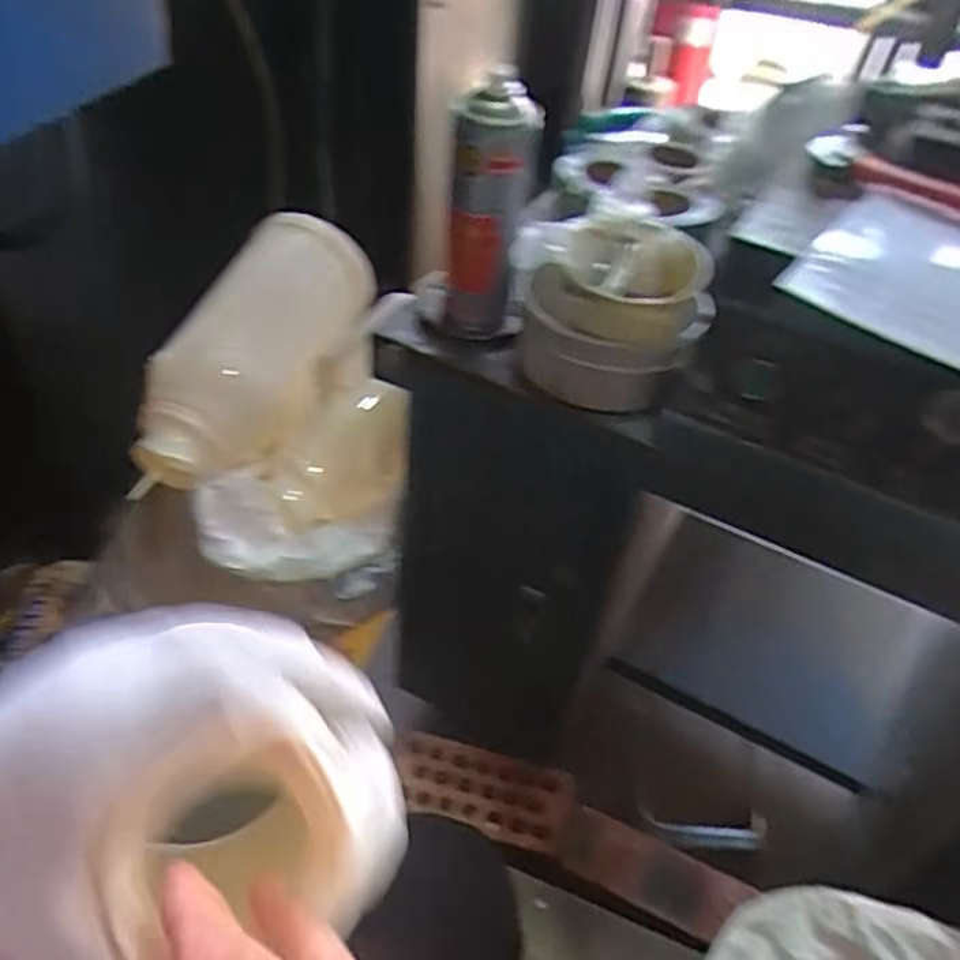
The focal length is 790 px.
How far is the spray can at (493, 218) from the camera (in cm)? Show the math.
Edges: (500, 68), (488, 338)
Real size ≈ 21.7 cm
Size in pixels = √((500 − 488)² + (338 − 68)²) = 270 px
Depth = focal length × real size ÷ size in pixels = 790 × 21.7 ÷ 270 = 63.5 cm
